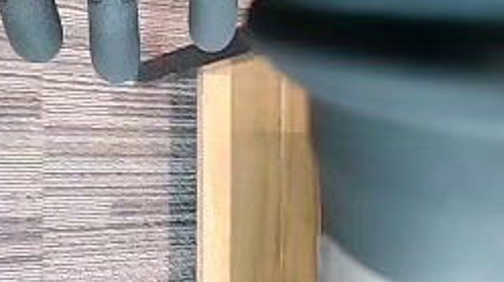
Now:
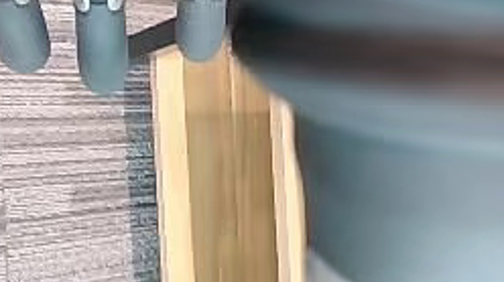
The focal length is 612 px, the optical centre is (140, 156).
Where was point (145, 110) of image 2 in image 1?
[190, 125]
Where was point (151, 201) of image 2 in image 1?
[190, 219]
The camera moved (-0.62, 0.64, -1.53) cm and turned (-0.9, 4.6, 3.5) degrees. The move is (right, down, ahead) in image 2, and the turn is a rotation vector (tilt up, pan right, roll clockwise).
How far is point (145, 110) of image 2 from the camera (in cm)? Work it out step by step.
In image 1: (190, 125)
Lens distortion: small
With the camera's turn undone = (190, 125) rotated by (0.9, -4.6, -3.5) degrees = (139, 114)
Shift in x = 139 - 145 = -6 px, too small to triangulate
Estimated depth ≈ 68.4 cm
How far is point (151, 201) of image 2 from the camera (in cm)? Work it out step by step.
In image 1: (190, 219)
Lens distortion: small
With the camera's turn undone = (190, 219) rotated by (0.9, -4.6, -3.5) degrees = (144, 207)
Shift in x = 144 - 151 = -7 px, too small to triangulate
Estimated depth ≈ 68.8 cm
